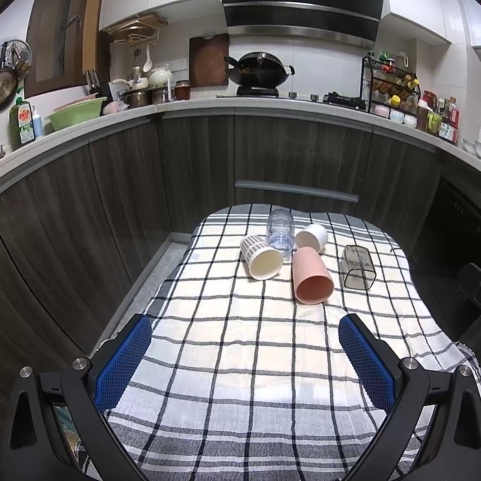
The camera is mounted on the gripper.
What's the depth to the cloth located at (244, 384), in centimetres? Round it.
Roughly 29 centimetres.
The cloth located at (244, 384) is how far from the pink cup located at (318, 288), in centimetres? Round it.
Roughly 23 centimetres.
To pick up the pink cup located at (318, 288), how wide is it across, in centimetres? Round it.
Roughly 7 centimetres.
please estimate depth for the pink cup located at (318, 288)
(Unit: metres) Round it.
Roughly 0.42 metres.
